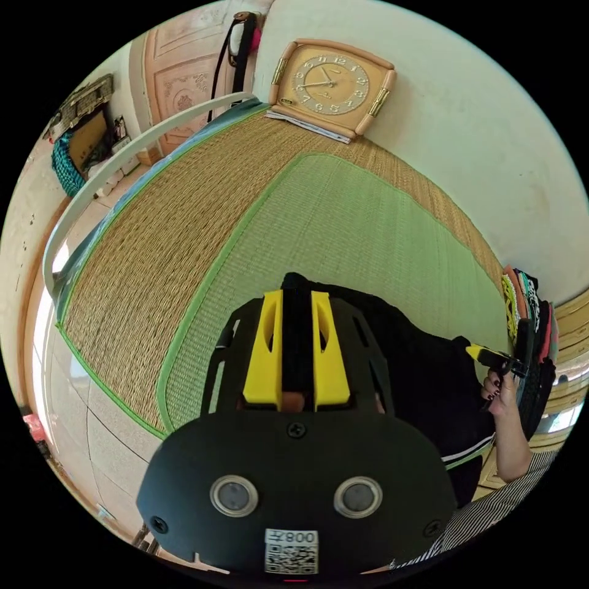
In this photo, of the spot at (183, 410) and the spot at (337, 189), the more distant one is the spot at (337, 189).
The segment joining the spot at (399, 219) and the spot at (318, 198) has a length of 23.0 cm.
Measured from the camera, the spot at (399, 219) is 38.3 cm away.
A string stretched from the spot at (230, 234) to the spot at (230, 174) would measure 17.4 cm.
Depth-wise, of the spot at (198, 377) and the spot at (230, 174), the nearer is the spot at (198, 377).
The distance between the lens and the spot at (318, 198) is 33.6 cm.
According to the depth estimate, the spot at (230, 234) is 26.8 cm from the camera.
